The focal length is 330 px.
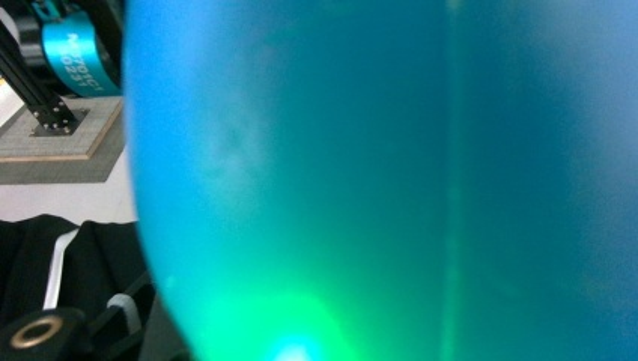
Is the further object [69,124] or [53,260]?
[69,124]

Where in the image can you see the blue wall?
(376, 151)

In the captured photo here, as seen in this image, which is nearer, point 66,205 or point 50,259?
point 50,259

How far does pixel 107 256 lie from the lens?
334 millimetres

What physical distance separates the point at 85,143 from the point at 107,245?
1383mm

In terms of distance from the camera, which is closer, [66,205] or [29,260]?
[29,260]

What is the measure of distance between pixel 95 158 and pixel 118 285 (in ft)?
4.32

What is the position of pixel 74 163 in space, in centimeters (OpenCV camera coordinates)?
(-102.6, -7.0, 136.5)

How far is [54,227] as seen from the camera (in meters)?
0.36

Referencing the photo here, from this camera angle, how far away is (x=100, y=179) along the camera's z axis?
129.9cm

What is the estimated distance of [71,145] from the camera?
143.5 centimetres

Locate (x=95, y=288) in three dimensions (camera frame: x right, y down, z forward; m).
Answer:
(-0.212, 0.103, 0.308)

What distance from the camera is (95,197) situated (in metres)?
1.23

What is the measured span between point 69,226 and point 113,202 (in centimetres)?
95.9

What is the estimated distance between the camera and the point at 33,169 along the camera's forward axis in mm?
1345

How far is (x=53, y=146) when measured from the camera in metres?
1.43

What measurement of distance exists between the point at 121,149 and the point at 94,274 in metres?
1.29

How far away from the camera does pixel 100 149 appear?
4.654 feet
